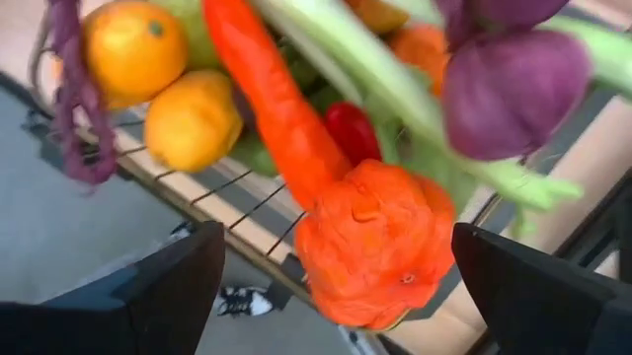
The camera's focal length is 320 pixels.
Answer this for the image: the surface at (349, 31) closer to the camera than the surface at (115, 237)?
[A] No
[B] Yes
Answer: B
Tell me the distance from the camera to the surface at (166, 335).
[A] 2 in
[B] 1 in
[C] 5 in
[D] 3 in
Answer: D
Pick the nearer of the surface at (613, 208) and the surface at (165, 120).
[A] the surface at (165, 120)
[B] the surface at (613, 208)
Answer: A
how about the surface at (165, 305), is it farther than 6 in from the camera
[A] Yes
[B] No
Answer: B
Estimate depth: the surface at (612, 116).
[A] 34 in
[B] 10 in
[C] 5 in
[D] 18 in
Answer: B
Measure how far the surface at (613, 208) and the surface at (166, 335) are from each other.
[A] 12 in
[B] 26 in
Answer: A
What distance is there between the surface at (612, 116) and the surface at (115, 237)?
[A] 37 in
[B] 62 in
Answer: B
